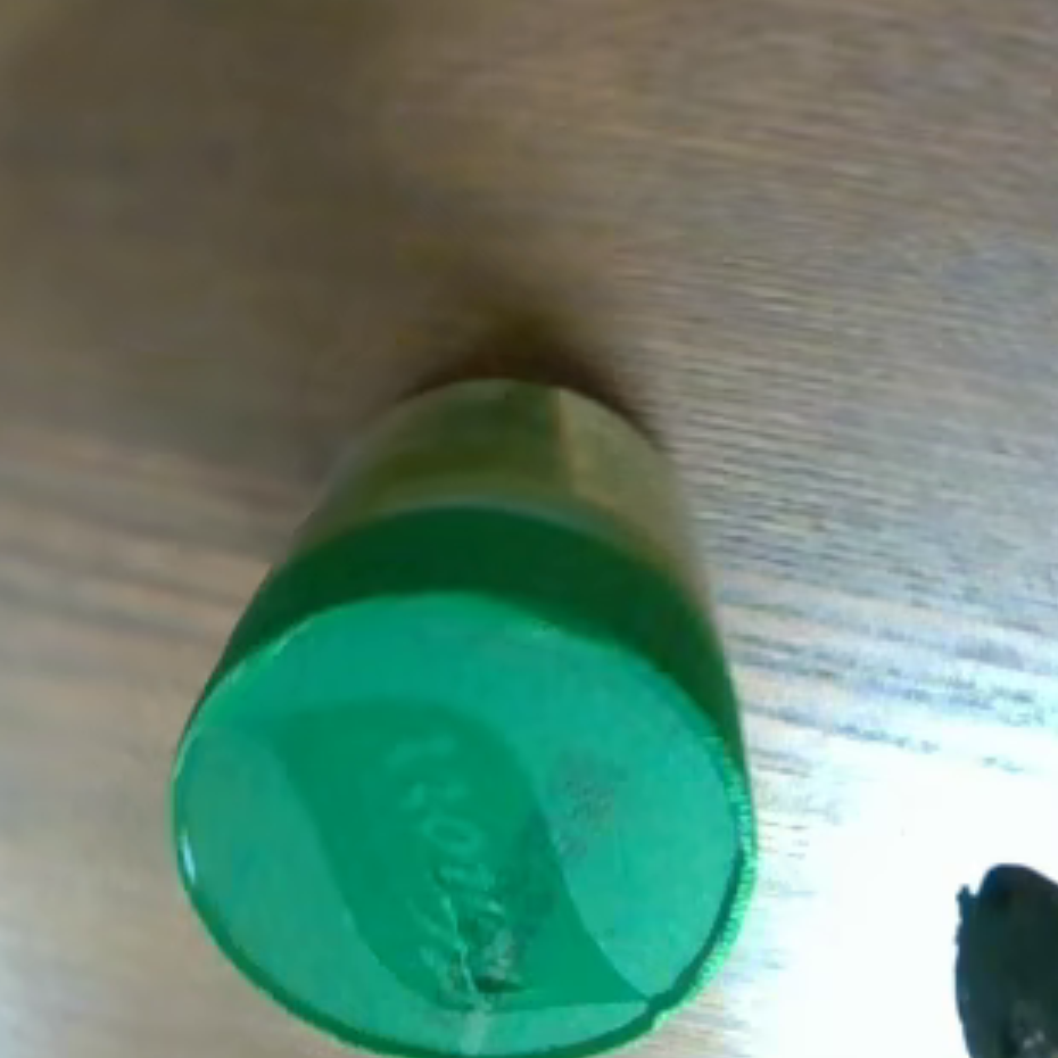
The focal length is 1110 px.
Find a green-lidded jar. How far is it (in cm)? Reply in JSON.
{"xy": [469, 796], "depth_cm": 11.8}
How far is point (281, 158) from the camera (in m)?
0.178
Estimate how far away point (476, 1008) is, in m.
0.127
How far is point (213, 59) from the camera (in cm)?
17.3
